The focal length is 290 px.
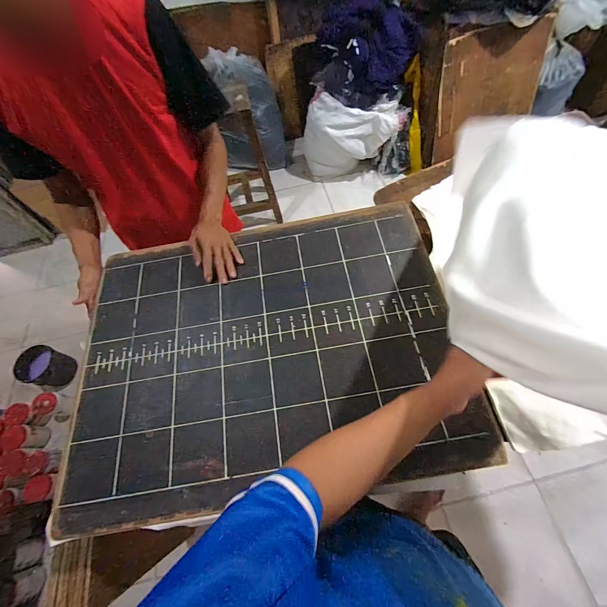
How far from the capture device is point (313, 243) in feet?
2.348

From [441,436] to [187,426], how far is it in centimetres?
47.4

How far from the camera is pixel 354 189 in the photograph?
7.062 ft

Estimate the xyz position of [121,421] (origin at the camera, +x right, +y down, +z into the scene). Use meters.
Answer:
(-0.358, 0.234, 0.575)

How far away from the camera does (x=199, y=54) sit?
1936 mm

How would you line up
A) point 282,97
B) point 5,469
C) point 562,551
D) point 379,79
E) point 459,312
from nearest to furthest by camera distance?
1. point 459,312
2. point 562,551
3. point 5,469
4. point 379,79
5. point 282,97

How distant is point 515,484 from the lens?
1246 millimetres

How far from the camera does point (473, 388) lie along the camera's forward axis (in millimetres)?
386

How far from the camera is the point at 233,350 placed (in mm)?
615

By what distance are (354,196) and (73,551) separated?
2165 millimetres

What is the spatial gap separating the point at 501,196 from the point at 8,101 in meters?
0.984

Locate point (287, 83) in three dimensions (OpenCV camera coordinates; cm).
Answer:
(-11.7, -162.1, 211.4)

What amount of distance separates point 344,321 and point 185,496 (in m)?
0.433

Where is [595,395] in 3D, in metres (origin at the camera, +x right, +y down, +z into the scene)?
(0.219, 0.069, 0.217)

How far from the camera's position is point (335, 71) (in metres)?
1.778

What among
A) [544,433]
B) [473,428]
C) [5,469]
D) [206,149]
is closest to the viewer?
[473,428]

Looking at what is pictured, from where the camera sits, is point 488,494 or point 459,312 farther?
point 488,494

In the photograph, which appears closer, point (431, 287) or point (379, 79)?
point (431, 287)

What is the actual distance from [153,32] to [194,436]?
80.4cm

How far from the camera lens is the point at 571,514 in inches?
46.48

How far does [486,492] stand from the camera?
1229mm

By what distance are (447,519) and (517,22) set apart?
2342 millimetres

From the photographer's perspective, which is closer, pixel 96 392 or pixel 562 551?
pixel 96 392
